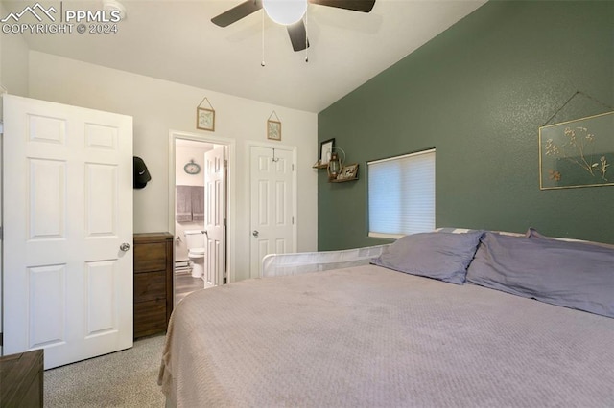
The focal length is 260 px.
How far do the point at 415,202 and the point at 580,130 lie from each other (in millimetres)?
1267

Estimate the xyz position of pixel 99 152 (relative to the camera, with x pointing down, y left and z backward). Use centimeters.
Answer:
(-43, 173, -215)

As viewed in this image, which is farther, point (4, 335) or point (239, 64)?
point (239, 64)

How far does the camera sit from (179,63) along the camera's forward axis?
2611 millimetres

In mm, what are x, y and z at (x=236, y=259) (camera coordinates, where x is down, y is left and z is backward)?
(720, 921, -3365)

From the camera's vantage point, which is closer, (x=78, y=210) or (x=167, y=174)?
(x=78, y=210)

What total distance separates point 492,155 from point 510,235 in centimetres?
65

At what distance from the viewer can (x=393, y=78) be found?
2.70m

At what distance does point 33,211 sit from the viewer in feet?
6.26

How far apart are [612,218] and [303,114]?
3.35m

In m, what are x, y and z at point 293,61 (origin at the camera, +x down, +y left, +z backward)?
(-1.44, 0.14, -2.60)

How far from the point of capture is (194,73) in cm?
280

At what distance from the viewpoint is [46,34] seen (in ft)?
7.02

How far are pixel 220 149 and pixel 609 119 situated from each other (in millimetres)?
3574

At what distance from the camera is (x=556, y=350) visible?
790mm

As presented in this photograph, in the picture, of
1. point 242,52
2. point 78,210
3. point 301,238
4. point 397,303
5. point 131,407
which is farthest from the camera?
point 301,238

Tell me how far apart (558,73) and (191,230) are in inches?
217

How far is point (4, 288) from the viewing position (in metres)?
1.81

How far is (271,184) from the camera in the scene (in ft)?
12.0

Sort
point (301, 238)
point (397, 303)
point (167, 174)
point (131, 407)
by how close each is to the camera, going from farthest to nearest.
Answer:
1. point (301, 238)
2. point (167, 174)
3. point (131, 407)
4. point (397, 303)

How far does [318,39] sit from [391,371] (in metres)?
2.46

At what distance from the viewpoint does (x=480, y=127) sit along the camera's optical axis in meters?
2.00
